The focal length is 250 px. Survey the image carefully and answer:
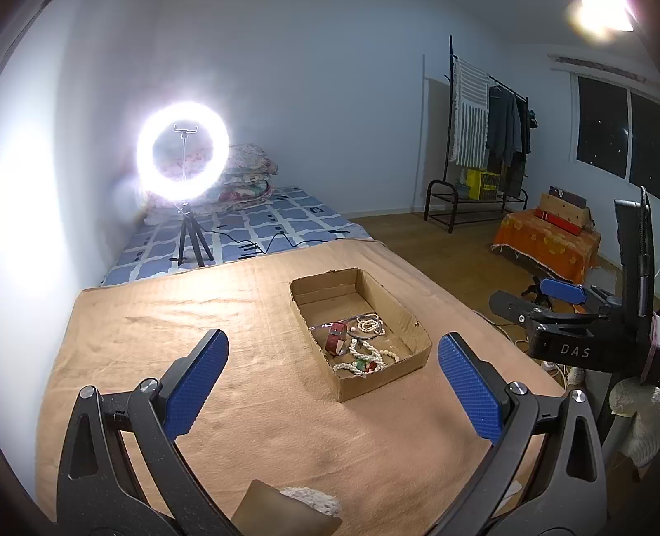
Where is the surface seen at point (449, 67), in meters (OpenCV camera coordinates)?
(1.170, -1.907, 1.768)

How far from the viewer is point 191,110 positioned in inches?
20.54

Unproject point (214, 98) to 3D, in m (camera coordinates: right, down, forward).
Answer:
(-0.739, -1.031, 1.261)

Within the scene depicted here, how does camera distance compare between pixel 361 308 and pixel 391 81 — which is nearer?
pixel 361 308

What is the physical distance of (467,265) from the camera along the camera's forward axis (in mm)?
1417

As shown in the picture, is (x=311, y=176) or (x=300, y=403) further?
(x=311, y=176)

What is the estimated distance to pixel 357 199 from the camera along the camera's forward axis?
81.35 inches

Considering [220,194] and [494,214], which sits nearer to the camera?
[220,194]

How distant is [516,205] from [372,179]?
7.039 feet

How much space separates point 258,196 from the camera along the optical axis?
4.122ft

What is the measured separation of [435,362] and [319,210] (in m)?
0.965

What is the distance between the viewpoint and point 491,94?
1630mm

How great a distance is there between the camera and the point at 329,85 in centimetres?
152.9

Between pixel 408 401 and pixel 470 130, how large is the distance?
2.163 m

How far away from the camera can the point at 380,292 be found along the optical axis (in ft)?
1.643

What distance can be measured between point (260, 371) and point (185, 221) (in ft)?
1.620

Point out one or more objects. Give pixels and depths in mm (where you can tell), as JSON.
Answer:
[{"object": "red-strapped watch", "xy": [336, 337], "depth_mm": 386}, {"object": "shallow open cardboard box", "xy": [358, 330], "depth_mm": 470}, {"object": "clothes rack", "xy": [491, 149], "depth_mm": 1853}, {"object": "glowing ring light", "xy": [182, 151]}, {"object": "tan blanket", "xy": [173, 322], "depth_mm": 461}, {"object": "longer white bead necklace", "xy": [363, 357]}]

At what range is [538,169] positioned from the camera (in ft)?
7.049
